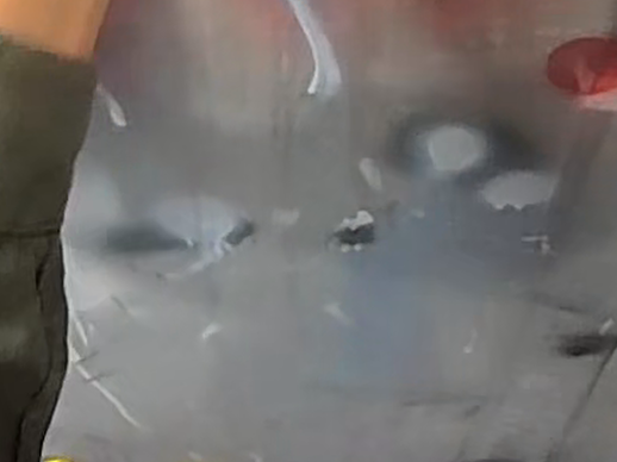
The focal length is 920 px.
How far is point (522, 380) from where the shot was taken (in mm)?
711

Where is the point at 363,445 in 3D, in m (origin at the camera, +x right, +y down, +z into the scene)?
(0.048, 0.189, 0.821)

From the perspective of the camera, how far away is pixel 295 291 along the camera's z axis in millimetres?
608

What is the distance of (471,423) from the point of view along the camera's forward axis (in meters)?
0.771

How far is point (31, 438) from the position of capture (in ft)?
1.006

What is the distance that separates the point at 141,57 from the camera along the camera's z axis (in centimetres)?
43.3

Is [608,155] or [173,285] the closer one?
[608,155]

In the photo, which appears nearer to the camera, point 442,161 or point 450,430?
point 442,161

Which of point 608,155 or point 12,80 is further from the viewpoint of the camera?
point 608,155

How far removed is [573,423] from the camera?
0.766 m

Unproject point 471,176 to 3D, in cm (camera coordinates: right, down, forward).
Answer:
(8.9, -3.0, 50.9)

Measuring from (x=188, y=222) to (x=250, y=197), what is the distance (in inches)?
1.77

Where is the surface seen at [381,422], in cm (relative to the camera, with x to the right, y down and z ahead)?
(6.0, 15.8, 77.3)

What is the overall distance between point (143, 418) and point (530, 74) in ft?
1.633

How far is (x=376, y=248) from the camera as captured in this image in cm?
56.6

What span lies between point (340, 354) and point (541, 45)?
1.024 ft

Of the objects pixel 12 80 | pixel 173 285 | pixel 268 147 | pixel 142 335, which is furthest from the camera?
pixel 142 335

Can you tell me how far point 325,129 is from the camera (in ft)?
1.570

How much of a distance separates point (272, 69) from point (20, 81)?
0.216 m

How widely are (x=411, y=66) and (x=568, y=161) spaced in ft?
0.372

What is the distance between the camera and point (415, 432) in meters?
0.787

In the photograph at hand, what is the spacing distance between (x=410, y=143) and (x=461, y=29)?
83 millimetres

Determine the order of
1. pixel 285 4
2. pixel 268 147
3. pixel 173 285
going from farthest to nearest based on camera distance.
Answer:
pixel 173 285, pixel 268 147, pixel 285 4
